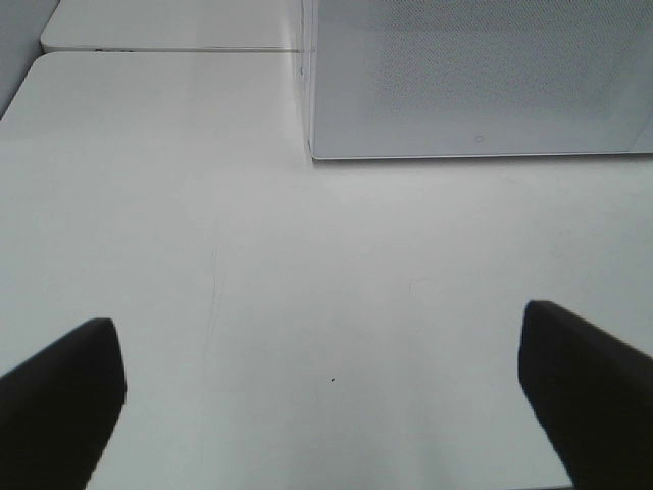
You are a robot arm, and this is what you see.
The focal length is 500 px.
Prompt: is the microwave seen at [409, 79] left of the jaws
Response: No.

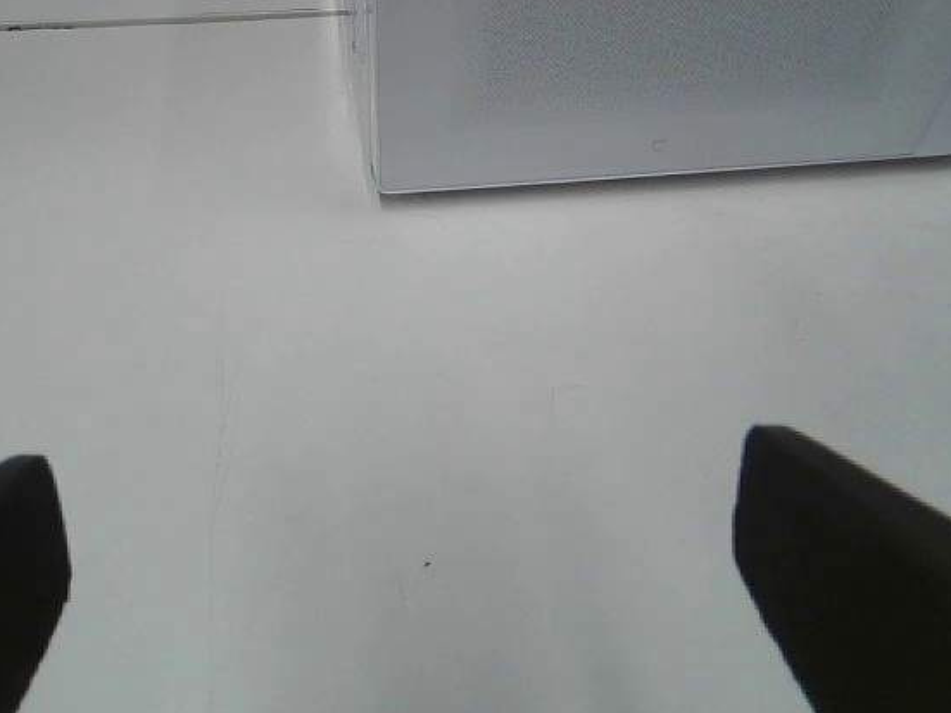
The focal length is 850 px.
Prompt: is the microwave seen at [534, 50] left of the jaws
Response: No.

